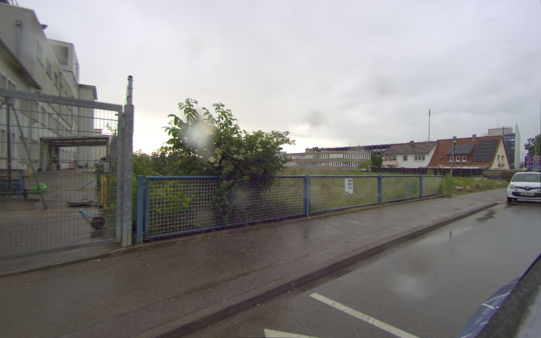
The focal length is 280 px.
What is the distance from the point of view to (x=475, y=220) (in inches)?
328

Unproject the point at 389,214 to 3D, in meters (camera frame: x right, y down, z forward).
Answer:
(3.57, 1.36, 8.14)

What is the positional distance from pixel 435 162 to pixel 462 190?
50428mm

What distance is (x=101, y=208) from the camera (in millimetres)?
4072

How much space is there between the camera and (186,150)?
6.32 m

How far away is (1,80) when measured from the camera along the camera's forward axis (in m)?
16.1

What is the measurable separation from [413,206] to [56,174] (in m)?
10.1

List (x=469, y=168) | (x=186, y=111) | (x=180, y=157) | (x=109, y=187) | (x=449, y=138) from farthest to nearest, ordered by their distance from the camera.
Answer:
(x=449, y=138)
(x=469, y=168)
(x=180, y=157)
(x=186, y=111)
(x=109, y=187)

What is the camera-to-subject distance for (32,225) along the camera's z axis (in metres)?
5.49

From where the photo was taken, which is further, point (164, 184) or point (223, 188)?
point (164, 184)

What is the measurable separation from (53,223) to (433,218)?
30.2ft

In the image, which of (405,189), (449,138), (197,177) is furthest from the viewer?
(449,138)

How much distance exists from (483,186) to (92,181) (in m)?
27.9

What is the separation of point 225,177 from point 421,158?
6964 cm

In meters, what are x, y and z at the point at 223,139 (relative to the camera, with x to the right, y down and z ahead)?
(-0.88, -0.50, 5.61)

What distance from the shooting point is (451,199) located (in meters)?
13.0

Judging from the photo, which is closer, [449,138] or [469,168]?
[469,168]

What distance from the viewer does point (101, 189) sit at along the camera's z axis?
410 centimetres

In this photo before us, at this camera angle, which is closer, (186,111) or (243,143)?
(186,111)

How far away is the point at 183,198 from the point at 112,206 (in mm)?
1197

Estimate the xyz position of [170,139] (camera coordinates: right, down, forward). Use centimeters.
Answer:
(-189, -51, 550)

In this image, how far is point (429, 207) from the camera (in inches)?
384

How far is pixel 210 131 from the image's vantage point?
6.53 meters
